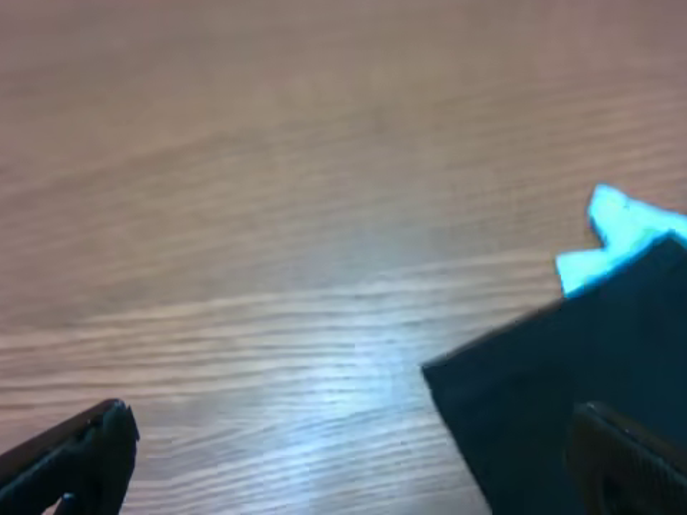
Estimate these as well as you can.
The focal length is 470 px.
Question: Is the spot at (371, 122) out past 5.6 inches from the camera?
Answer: yes

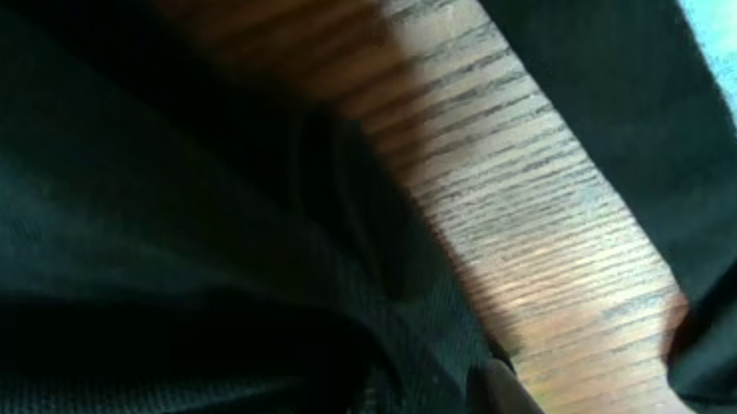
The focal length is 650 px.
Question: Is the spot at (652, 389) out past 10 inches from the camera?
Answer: no

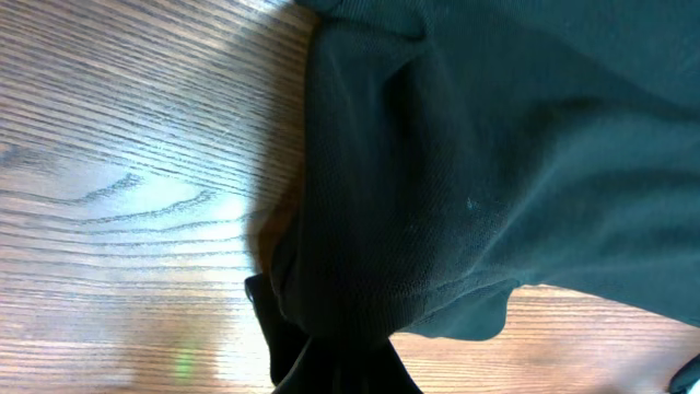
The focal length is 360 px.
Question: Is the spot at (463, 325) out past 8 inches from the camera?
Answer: yes

